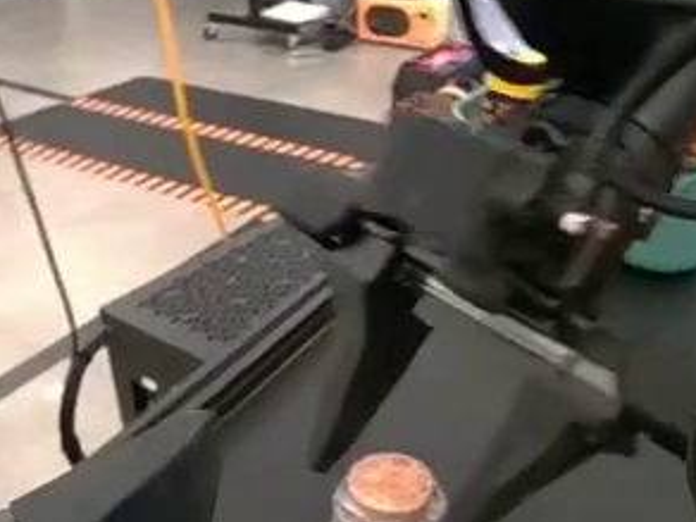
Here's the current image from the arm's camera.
I need to know: is the spot at (199,27) over 1000 centimeters from the camera? Reply YES or NO.
NO.

In three-dimensional space, how far apart are the spot at (25,382) and the spot at (404,332) in centimetres?
About 170.9 centimeters.

Give the depth of the spot at (25,382) relative to the camera. Give it in centimetres.
About 180.4 centimeters.

Let me know the depth of the spot at (234,442). Give it in centimetres.
About 37.2 centimeters.

quick check: the spot at (349,60) or the spot at (404,332) closer to cam?
The spot at (404,332).

Looking at this photo, is the spot at (587,334) farther from the camera than the spot at (611,487)? Reply YES or NO.
NO.

